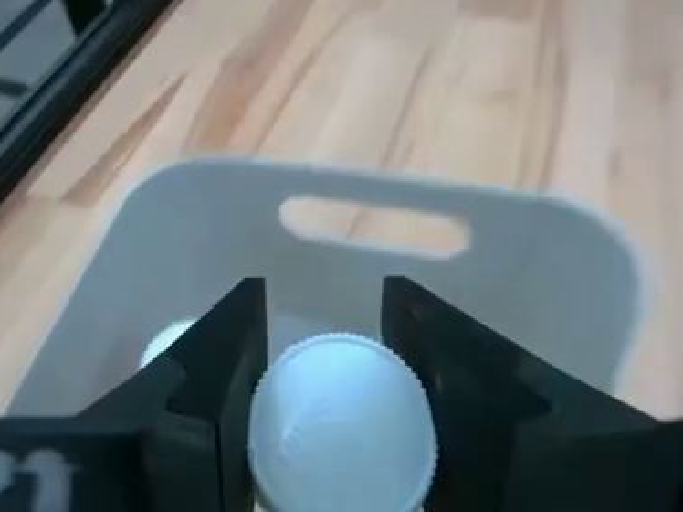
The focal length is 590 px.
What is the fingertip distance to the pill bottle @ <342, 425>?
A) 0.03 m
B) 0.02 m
A
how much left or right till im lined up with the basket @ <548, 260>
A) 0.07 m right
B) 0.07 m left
A
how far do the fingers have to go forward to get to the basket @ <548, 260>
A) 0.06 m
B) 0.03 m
A
